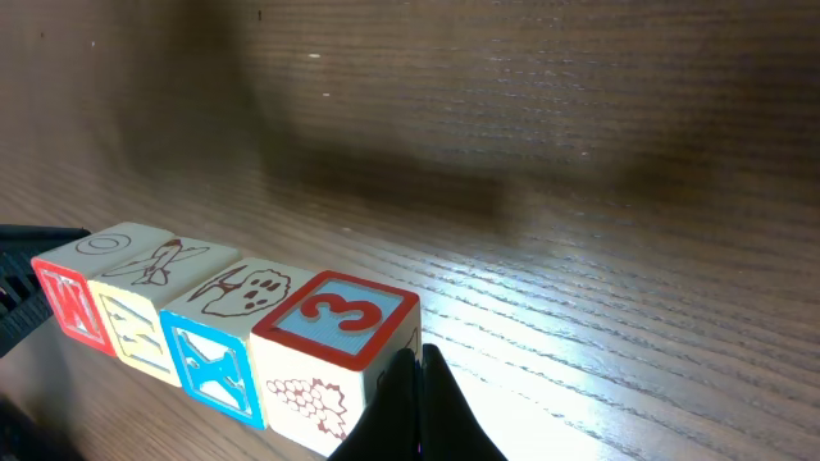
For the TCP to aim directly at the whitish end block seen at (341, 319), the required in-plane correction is 0.6 inches left and 0.4 inches up.
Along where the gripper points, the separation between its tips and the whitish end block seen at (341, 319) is 0.4 inches.
